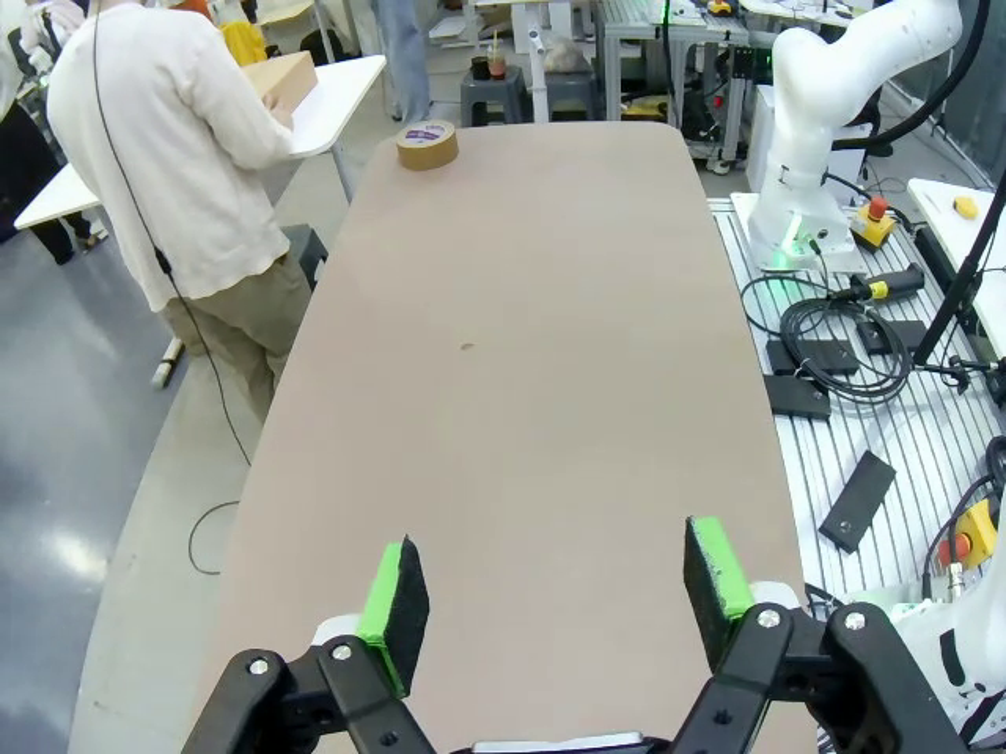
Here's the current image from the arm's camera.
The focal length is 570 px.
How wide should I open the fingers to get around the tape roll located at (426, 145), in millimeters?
Best guess: 111 millimeters.
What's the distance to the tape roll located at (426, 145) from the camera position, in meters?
I'd say 0.95 meters.
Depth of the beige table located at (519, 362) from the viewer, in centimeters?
Depth: 68 centimeters.
